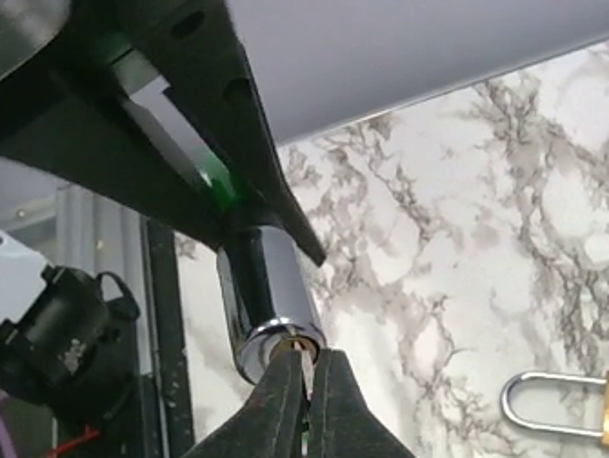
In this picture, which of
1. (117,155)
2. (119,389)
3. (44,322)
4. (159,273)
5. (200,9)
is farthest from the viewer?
(159,273)

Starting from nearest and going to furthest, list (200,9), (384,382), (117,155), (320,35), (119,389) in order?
(200,9)
(117,155)
(384,382)
(119,389)
(320,35)

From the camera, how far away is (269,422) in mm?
100

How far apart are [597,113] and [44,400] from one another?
0.543 meters

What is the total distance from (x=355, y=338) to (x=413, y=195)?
0.161 meters

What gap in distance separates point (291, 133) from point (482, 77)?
8.46 inches

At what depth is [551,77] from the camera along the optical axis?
71.9 cm

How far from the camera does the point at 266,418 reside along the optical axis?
102 millimetres

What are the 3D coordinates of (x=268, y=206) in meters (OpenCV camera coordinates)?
(-0.010, -0.006, 0.202)

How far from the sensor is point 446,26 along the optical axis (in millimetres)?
753

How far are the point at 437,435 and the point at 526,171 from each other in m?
0.268

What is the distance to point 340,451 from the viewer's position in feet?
0.290

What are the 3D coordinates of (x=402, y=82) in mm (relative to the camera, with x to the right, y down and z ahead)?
(109, -160, 791)

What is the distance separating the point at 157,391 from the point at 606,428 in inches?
13.72

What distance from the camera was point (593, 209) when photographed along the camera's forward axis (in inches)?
23.36

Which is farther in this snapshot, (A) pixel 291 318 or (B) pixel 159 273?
(B) pixel 159 273

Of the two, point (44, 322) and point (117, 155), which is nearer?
point (117, 155)

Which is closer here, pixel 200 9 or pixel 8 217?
pixel 200 9

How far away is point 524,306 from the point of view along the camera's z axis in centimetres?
54.9

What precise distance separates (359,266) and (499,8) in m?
0.332

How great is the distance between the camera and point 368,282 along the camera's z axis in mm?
606

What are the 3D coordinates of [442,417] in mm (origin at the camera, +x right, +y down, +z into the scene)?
(100, 136, 505)

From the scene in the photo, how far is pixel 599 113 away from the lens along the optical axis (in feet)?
2.190
